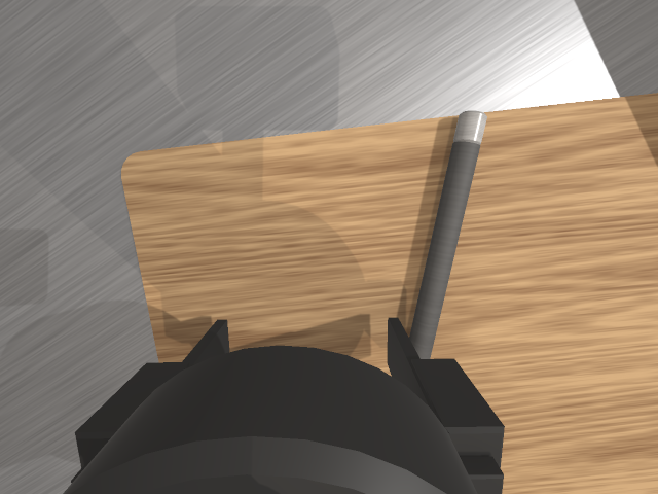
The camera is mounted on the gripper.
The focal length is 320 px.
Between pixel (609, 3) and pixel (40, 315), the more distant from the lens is pixel (40, 315).
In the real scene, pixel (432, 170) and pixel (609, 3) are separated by 10.1 cm, point to point.
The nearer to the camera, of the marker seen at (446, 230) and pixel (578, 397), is the marker seen at (446, 230).
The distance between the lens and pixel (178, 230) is 15.0 cm.
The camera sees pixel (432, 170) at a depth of 14.6 cm.
